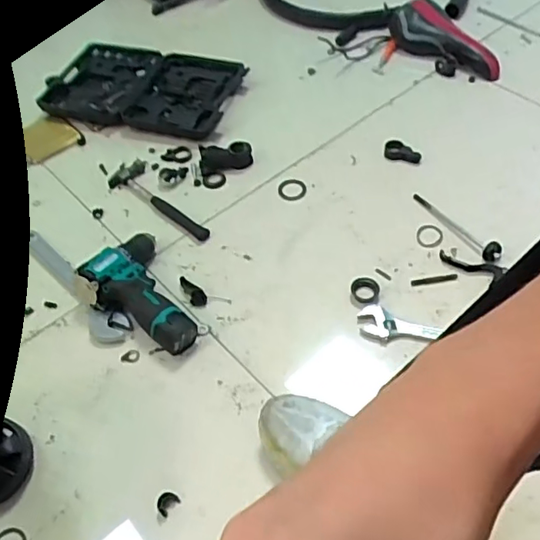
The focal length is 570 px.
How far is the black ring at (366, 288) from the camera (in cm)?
85.9
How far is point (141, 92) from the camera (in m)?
1.118
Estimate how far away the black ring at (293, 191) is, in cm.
99.9
